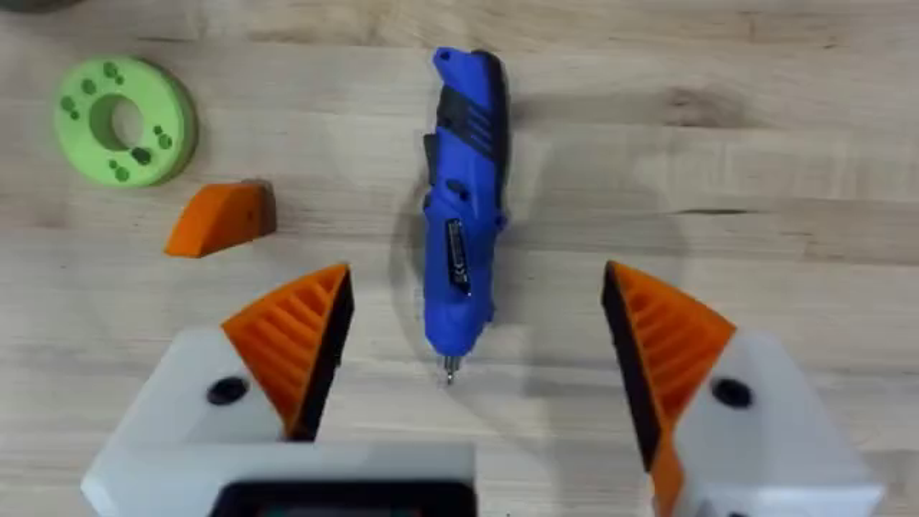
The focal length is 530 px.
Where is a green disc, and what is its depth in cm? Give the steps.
Location: (109, 81)
Opposite edges: (55, 122), (196, 122)
Size in the image = 196 - 55 = 141 px
Actual size ≈ 9.1 cm
Distance from the camera = focal length * actual size / size in the image = 530 * 9.1 / 141 = 34.2 cm
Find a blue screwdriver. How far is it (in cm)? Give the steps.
Location: (467, 144)
Opposite edges: (466, 52), (466, 354)
Size in the image = 354 - 52 = 302 px
Actual size ≈ 19.6 cm
Distance from the camera = focal length * actual size / size in the image = 530 * 19.6 / 302 = 34.4 cm
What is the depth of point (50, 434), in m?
0.41
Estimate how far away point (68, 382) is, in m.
0.41
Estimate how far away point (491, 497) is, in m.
0.41
